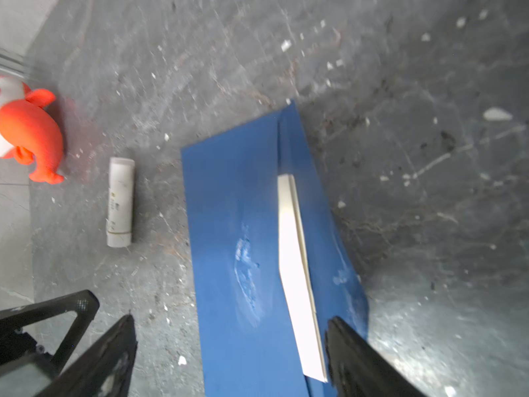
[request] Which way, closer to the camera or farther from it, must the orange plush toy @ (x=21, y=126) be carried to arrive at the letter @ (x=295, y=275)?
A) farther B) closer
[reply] B
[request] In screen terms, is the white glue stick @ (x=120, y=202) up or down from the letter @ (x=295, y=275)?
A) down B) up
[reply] B
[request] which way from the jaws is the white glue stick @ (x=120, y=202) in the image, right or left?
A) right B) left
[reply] B
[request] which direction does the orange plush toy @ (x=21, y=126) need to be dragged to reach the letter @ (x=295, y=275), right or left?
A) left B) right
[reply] B
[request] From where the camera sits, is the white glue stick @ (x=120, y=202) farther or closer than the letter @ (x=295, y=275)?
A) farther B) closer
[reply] A
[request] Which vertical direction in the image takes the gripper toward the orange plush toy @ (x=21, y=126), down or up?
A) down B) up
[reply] B
